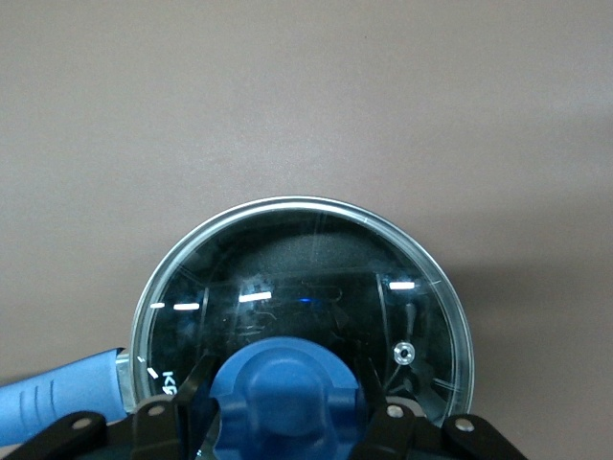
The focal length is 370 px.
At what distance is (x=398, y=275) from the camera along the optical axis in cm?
18.7

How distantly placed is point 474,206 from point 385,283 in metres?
0.114

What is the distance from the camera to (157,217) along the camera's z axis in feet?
0.886

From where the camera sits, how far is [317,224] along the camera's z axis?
18.6cm

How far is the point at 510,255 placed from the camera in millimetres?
260

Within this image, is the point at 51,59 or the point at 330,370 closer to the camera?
the point at 330,370

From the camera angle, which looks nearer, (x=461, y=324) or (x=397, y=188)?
(x=461, y=324)

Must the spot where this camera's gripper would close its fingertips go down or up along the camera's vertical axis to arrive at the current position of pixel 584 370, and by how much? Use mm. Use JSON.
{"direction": "down", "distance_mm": 35}

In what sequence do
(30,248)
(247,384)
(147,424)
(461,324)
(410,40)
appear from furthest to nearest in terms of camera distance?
(30,248) → (410,40) → (461,324) → (247,384) → (147,424)

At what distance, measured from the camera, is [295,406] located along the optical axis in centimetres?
14.0

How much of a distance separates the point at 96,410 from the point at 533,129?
324 millimetres

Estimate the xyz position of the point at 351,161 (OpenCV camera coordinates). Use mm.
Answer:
(29, -51, 262)

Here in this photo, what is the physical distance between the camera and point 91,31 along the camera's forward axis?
0.868 ft

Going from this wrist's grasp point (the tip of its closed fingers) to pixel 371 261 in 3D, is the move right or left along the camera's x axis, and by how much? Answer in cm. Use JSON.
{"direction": "right", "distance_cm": 4.2}

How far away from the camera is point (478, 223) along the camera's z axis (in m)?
0.260

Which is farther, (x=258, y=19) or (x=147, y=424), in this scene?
(x=258, y=19)

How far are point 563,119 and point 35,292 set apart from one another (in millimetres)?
402

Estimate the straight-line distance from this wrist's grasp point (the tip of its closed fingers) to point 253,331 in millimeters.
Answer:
30

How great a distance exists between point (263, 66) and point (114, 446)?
0.782ft

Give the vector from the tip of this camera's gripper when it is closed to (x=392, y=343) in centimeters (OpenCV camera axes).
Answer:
(5.2, -0.7, 2.2)

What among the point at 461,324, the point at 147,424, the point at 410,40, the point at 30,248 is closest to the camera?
the point at 147,424

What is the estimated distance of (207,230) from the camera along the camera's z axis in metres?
0.181

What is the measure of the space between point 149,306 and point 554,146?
27.7 centimetres

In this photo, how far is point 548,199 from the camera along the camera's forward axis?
0.257 m

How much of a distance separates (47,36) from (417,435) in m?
0.338

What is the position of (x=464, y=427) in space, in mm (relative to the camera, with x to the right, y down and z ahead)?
(43, 54, 102)

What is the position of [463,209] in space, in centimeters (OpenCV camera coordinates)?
(10.8, -1.7, 26.0)
